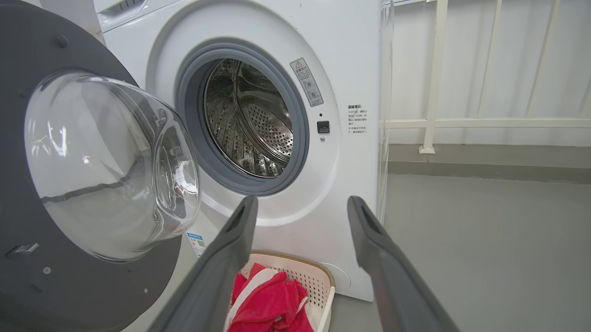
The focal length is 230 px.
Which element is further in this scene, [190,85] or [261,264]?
[261,264]

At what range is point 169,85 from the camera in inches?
20.08

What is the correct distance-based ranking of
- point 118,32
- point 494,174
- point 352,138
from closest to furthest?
1. point 352,138
2. point 118,32
3. point 494,174

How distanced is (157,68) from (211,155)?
0.234 meters

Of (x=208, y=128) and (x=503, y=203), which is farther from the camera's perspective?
(x=503, y=203)

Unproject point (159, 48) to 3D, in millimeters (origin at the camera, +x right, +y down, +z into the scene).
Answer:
(-281, -247, 465)

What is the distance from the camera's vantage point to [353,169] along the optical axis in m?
0.406

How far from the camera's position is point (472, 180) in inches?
39.57

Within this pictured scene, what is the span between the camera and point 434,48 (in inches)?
35.71

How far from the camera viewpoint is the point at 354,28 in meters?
0.313

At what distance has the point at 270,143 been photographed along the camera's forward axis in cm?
81.9

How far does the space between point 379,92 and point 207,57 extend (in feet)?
1.086

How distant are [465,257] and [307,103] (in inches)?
25.94

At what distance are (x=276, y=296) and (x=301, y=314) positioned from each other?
0.241 feet

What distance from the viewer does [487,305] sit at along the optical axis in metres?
0.505

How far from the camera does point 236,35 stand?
0.397 meters

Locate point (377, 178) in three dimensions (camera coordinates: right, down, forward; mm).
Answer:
(150, 23, 396)
